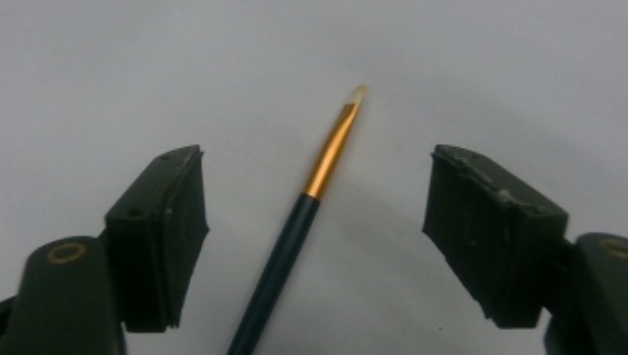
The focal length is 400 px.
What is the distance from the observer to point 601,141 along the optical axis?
0.14 m

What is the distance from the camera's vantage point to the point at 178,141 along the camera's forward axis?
135mm

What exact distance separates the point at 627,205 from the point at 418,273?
7.5cm

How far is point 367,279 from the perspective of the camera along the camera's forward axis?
0.13m

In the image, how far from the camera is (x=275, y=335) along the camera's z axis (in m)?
0.12

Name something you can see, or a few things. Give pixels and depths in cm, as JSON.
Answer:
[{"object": "thin dark-handled brush", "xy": [295, 231], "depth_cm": 12.8}]

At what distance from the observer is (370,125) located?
140 millimetres

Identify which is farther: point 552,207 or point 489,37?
point 489,37

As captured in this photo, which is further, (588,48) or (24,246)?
(588,48)

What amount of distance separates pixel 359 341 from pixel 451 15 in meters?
0.12

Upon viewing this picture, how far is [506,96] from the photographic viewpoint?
0.477ft

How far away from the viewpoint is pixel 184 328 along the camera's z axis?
0.12m

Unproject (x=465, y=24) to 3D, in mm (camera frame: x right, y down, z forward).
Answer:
(56, -56, 150)

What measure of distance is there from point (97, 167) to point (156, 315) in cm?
7.9

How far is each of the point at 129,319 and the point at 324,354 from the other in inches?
2.75

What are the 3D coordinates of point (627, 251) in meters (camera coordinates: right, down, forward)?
(0.054, 0.013, 0.071)

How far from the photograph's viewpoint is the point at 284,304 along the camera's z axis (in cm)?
12.6
